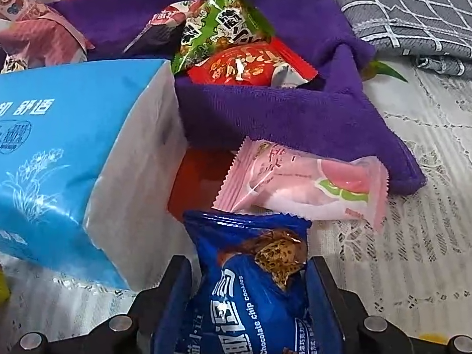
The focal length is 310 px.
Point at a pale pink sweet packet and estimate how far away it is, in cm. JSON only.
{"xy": [271, 176], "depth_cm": 12.7}
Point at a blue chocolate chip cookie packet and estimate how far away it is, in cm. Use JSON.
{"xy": [248, 308], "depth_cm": 9.7}
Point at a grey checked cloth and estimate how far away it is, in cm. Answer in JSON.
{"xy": [447, 6], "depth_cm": 25.0}
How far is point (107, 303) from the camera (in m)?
0.115
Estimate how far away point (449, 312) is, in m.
0.109
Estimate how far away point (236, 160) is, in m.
0.145
